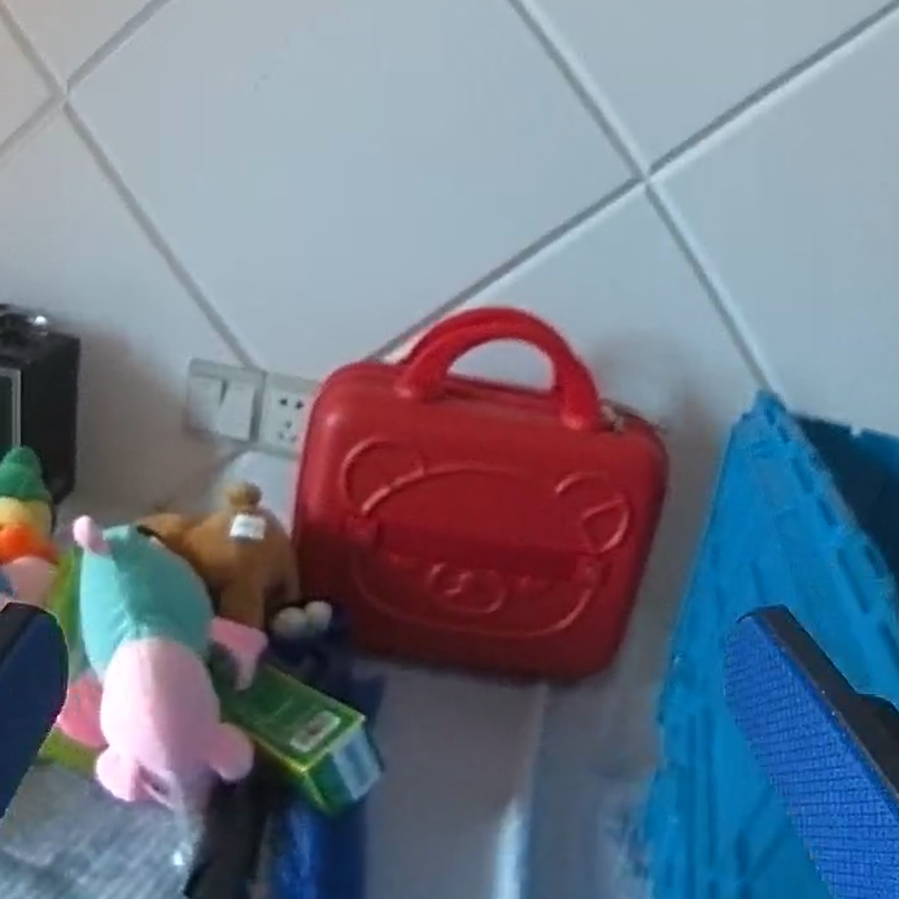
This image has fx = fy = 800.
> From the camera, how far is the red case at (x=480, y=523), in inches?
about 23.7 in
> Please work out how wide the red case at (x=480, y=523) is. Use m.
about 0.282 m
